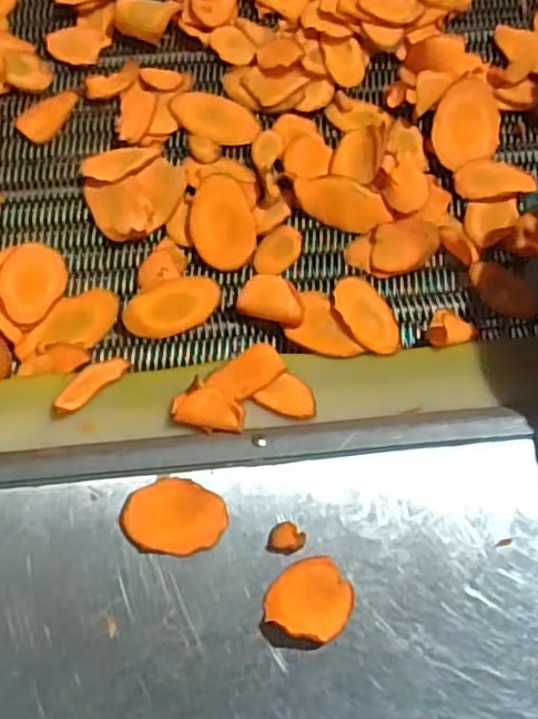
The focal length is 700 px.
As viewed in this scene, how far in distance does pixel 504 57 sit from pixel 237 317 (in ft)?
1.006

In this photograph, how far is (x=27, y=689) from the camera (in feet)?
1.128

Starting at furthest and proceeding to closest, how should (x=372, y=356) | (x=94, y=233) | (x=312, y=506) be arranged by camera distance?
(x=94, y=233), (x=372, y=356), (x=312, y=506)

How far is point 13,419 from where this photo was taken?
408 mm

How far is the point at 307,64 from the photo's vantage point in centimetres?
52.5

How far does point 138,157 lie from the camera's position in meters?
0.497

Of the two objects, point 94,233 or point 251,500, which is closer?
point 251,500

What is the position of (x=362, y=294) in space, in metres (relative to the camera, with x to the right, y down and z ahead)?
(0.063, -0.044, 0.466)

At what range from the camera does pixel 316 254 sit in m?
0.484

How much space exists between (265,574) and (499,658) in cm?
12.1

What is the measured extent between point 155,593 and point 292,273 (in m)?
0.225

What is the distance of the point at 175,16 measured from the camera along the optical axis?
547 millimetres

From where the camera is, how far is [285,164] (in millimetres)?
497

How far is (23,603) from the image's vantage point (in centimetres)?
35.7

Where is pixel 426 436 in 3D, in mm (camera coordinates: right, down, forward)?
(87, 42, 384)

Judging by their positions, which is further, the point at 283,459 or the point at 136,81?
the point at 136,81

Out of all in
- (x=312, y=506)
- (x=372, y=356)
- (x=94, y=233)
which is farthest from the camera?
(x=94, y=233)

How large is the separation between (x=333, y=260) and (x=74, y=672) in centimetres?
29.4

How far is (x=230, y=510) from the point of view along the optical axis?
1.207 ft

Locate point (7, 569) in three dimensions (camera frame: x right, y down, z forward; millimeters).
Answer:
(-133, 106, 362)

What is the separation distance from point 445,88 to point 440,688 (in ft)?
1.321

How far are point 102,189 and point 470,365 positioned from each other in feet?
0.914

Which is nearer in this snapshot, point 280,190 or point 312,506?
point 312,506
